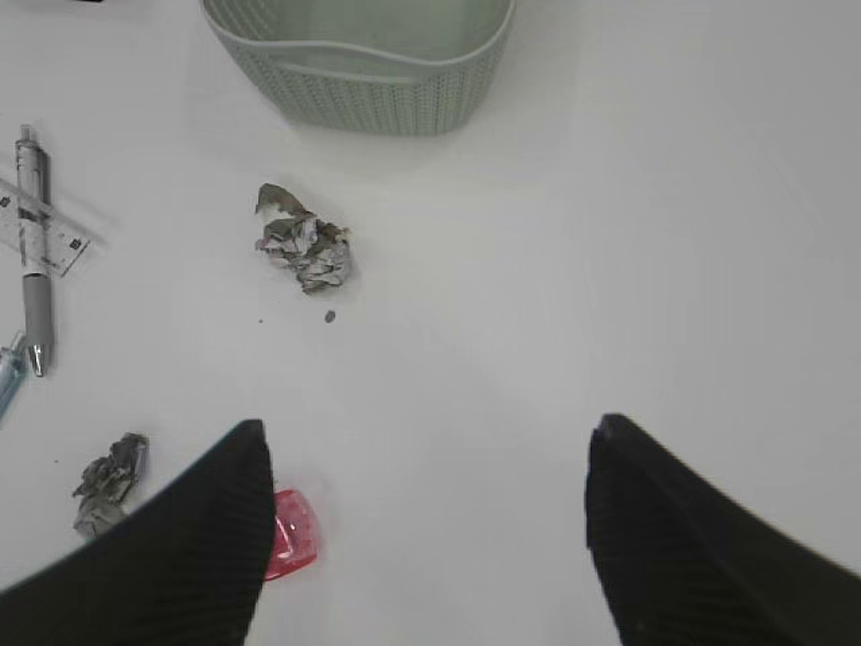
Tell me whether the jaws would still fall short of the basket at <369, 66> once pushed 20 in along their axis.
No.

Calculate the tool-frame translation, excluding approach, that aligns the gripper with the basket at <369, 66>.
Left by 0.022 m / up by 0.044 m.

